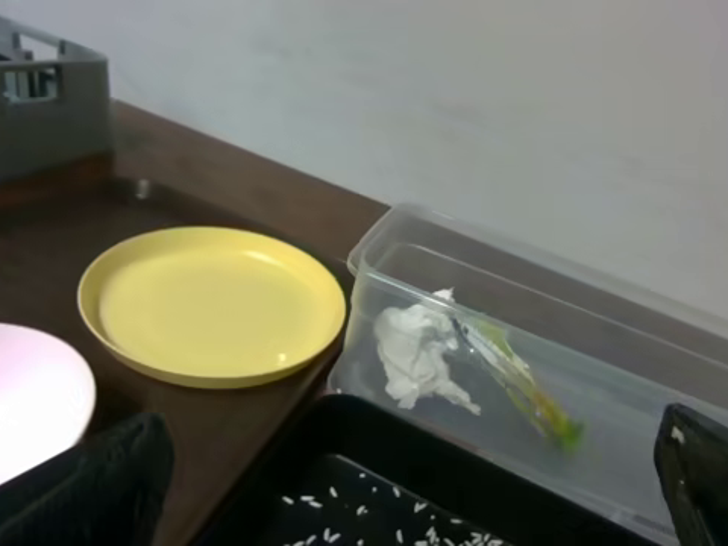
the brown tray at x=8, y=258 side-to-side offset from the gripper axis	Left 29.1 cm.
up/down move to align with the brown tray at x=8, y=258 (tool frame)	Down 6.9 cm.
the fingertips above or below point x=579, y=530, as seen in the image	Above.
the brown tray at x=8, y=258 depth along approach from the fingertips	25.4 cm.
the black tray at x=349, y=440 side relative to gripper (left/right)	Left.
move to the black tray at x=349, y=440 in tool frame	Left 3.3 cm, down 13.9 cm, forward 14.9 cm.
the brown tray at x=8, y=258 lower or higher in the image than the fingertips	Higher.
